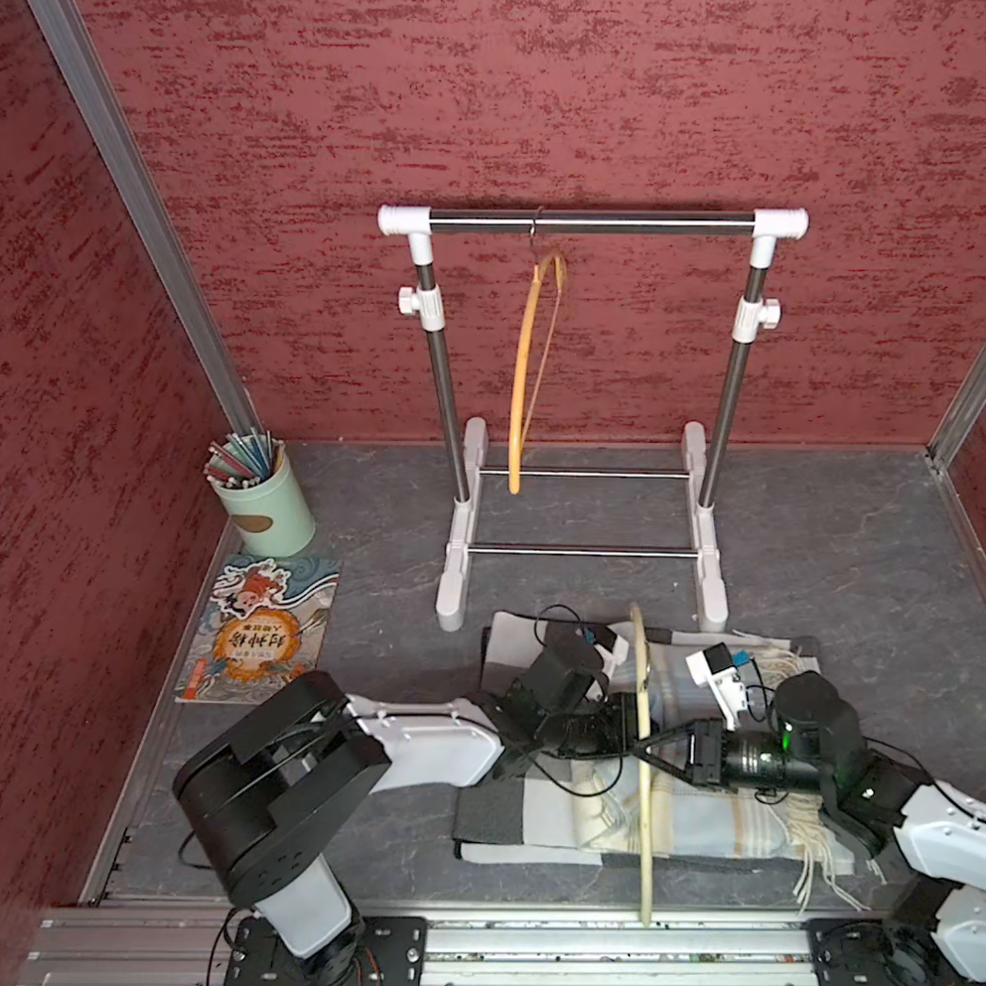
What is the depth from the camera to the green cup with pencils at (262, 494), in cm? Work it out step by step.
True span ≈ 11.4 cm
Edge pixels: (228, 511), (297, 477)
Span in pixels = √((297 − 228)² + (511 − 477)²) = 77 px
Focal length ≈ 720 px
Distance from the camera = focal length × true span ÷ span in pixels = 720 × 11.4 ÷ 77 = 106.6 cm
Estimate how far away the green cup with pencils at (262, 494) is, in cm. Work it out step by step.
True span ≈ 19.3 cm
Edge pixels: (232, 434), (292, 554)
Span in pixels = √((292 − 232)² + (554 − 434)²) = 134 px
Distance from the camera = focal length × true span ÷ span in pixels = 720 × 19.3 ÷ 134 = 103.7 cm
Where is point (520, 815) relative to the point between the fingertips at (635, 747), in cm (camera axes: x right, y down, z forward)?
-12.8, 10.3, 6.9
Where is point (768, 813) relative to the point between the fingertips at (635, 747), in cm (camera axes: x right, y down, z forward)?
15.6, 9.3, 5.2
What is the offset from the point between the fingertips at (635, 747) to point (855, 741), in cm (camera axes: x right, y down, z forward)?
18.6, -4.6, -12.6
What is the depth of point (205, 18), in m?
0.777
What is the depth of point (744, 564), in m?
1.081
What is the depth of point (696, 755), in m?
0.720
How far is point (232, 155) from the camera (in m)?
0.889
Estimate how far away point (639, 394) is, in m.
1.193
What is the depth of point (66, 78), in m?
0.799
